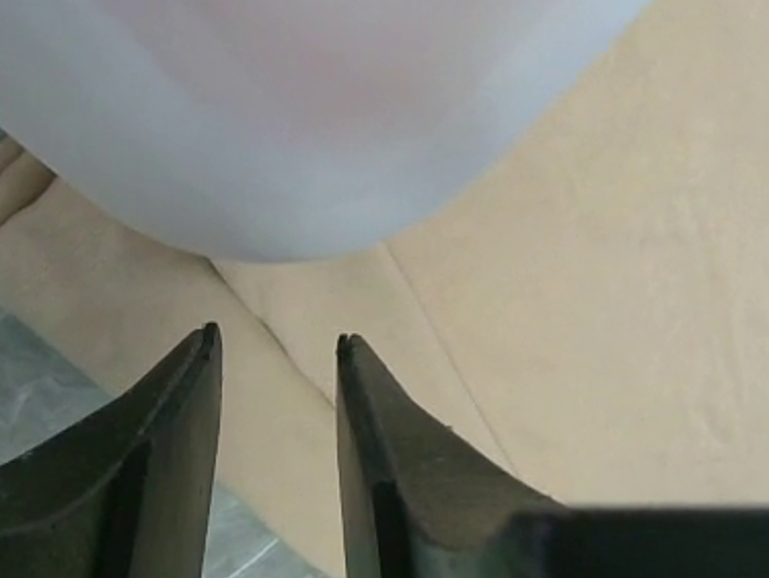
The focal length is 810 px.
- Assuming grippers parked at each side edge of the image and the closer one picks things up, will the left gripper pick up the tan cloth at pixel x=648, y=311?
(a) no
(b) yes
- (a)
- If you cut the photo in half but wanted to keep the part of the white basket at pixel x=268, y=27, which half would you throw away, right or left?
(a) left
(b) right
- (b)
